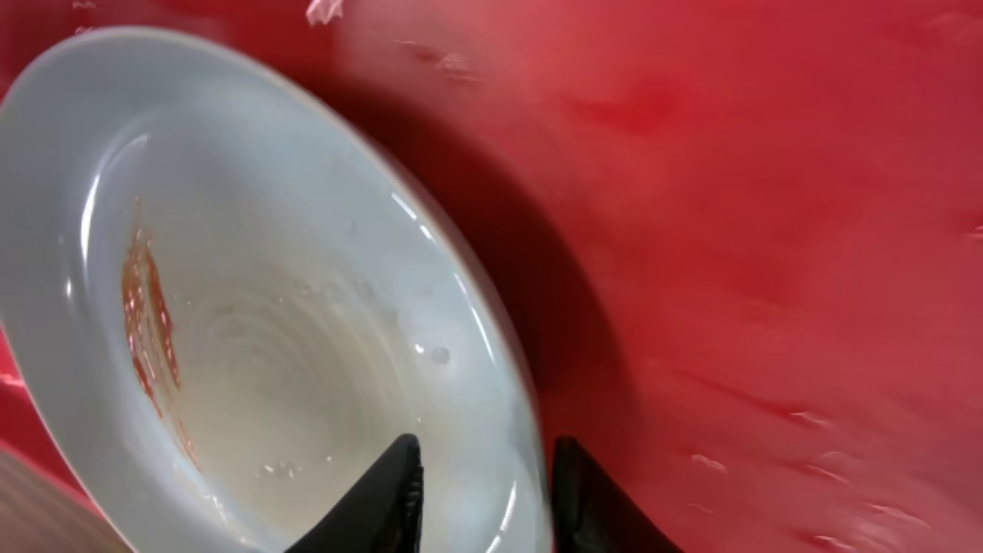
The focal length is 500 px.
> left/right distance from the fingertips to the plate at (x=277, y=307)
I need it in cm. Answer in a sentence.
The off-center distance of the plate at (x=277, y=307) from the gripper centerline is 5.3 centimetres to the left.
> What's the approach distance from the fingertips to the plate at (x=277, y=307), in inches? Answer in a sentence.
Along where the gripper points, the separation between its tips and the plate at (x=277, y=307) is 1.5 inches.
